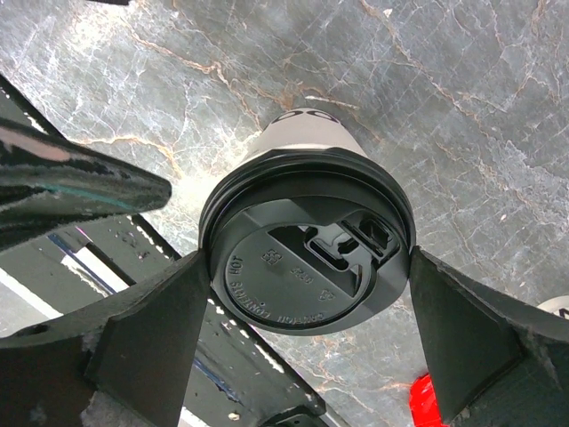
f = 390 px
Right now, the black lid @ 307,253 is 0.3 centimetres from the gripper tips.
